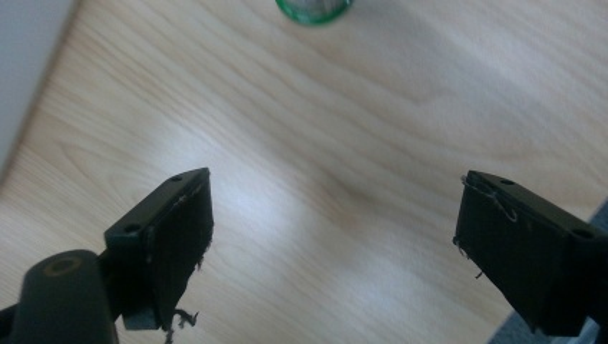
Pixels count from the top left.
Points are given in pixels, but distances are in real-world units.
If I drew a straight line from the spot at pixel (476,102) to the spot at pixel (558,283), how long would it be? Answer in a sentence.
It's about 105 mm.
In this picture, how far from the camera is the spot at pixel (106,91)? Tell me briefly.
159 mm or so.
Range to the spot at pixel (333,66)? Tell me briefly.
Looks like 149 mm.
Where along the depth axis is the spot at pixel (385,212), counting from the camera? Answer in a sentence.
I'd estimate 157 mm.
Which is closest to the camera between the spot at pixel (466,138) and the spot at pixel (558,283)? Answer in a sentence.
That's the spot at pixel (558,283).
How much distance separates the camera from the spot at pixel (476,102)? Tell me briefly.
Somewhere near 147 mm.
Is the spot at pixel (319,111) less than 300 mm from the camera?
yep
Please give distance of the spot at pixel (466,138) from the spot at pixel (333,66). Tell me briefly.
Somewhere around 73 mm.
